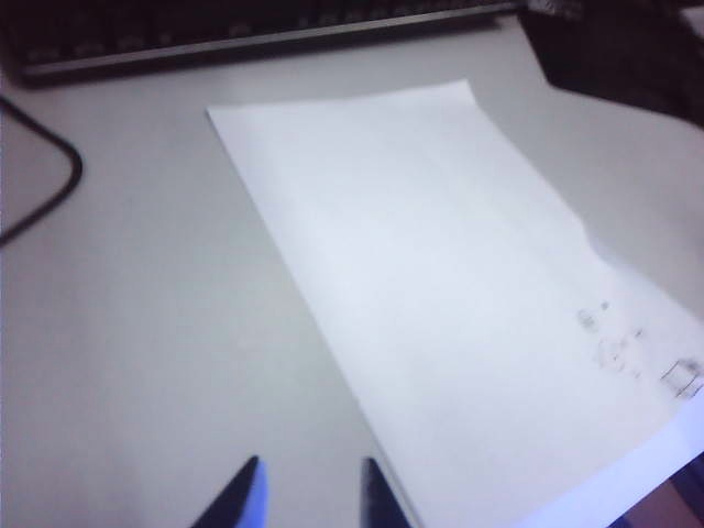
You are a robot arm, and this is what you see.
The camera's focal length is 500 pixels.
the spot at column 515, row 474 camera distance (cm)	22.1
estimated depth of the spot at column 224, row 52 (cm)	33.2
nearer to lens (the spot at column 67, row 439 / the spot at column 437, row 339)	spot at column 67, row 439
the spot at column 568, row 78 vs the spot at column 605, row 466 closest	spot at column 605, row 466
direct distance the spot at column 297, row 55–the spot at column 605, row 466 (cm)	32.5
